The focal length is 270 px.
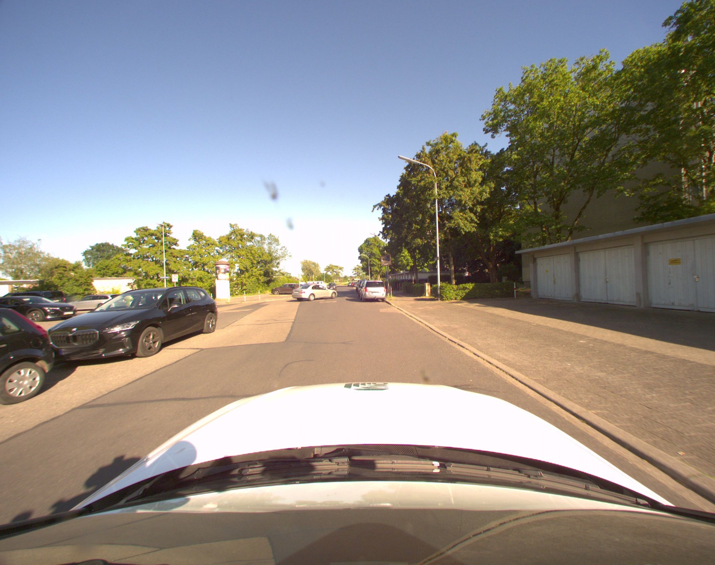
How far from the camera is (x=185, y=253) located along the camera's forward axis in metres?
34.2

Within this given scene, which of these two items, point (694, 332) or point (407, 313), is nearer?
point (694, 332)

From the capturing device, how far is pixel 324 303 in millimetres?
16640

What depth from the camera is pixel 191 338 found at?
7.45 metres

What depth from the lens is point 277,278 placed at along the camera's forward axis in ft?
156

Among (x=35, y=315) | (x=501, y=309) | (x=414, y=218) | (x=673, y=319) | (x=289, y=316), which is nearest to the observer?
(x=35, y=315)

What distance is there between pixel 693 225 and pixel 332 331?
1139 centimetres

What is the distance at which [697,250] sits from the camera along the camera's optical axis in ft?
26.8

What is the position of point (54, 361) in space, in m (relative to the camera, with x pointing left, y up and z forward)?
(5.00, -1.30, 4.34)

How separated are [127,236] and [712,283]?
145 ft

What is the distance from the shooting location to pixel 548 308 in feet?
33.3

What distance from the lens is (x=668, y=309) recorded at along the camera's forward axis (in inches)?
326

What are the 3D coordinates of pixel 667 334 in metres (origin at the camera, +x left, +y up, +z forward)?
(-6.43, -1.12, 5.64)

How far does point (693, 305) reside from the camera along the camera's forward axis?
327 inches

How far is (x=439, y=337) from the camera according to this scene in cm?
648

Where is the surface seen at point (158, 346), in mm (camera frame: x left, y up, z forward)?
(4790, -1527, 6286)

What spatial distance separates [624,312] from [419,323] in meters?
6.42

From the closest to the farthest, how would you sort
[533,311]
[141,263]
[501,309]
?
[533,311] → [501,309] → [141,263]

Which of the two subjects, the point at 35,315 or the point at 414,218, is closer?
the point at 35,315

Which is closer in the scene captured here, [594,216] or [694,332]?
[694,332]

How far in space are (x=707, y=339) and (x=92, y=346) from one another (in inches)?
476

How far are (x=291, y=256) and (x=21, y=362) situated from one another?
4344 centimetres

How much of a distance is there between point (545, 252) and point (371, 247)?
64181 mm
